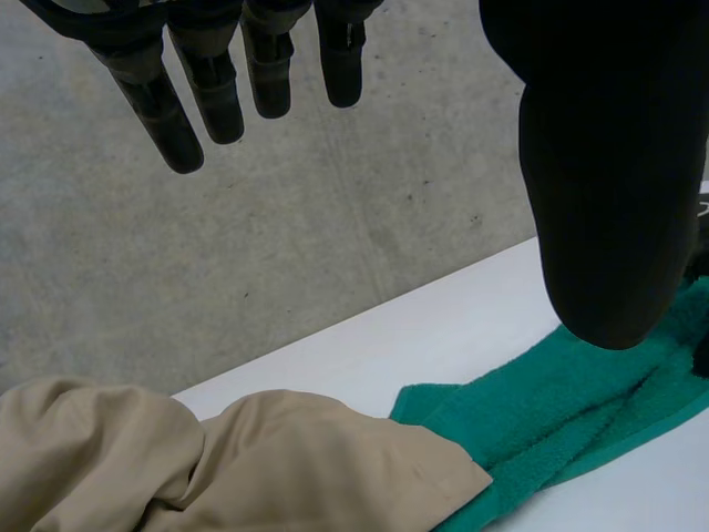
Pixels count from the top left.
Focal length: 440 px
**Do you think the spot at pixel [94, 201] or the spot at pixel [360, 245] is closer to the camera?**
The spot at pixel [94, 201]

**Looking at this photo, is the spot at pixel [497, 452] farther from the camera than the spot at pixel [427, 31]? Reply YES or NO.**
NO

